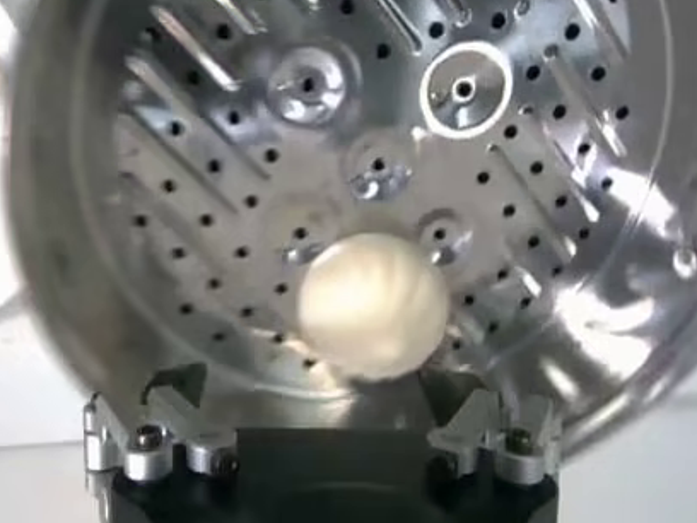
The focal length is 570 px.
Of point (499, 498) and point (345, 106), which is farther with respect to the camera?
point (345, 106)

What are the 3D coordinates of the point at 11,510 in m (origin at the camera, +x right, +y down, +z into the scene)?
(-0.310, 0.229, 0.492)

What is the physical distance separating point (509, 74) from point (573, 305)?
135mm

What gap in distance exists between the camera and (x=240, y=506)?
0.442 ft

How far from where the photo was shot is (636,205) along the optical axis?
0.32 metres

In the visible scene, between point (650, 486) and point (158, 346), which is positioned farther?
point (650, 486)

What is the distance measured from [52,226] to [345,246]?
13.9cm

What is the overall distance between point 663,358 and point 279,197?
0.20 meters

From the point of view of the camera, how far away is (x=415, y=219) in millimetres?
302

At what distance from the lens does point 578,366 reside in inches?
11.97

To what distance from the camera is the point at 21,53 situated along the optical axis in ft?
0.55

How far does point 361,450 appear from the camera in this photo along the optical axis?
0.528ft

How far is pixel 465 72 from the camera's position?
273 millimetres

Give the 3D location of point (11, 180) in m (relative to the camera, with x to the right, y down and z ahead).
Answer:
(-0.120, -0.029, 0.189)

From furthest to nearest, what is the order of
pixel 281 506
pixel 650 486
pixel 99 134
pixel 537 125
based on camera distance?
pixel 650 486 > pixel 537 125 > pixel 99 134 > pixel 281 506

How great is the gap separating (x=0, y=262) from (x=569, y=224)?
15.34 inches

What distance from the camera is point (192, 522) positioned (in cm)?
12.8

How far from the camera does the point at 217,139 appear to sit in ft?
0.87

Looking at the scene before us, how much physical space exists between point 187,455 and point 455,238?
200mm

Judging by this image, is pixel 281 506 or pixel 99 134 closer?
pixel 281 506

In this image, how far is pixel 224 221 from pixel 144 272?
5.0cm

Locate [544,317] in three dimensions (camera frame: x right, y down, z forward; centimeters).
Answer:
(11.0, 3.1, 33.7)

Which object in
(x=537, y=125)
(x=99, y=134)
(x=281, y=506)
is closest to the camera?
(x=281, y=506)
